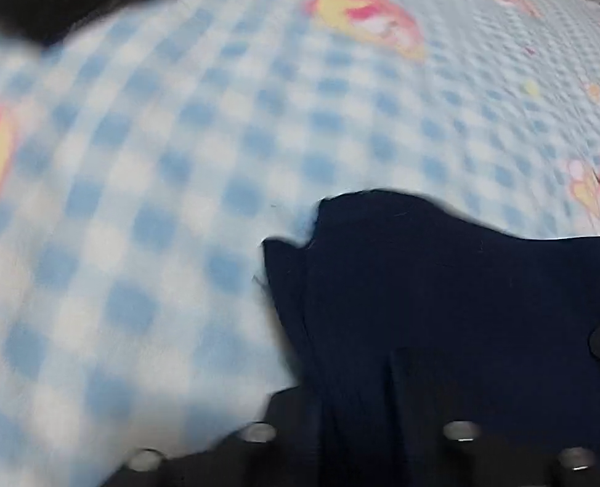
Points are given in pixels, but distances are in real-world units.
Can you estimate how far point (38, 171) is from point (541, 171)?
28.7 centimetres

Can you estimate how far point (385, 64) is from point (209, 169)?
13.3 centimetres

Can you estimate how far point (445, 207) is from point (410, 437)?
11.9 centimetres

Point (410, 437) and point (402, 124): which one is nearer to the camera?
point (410, 437)

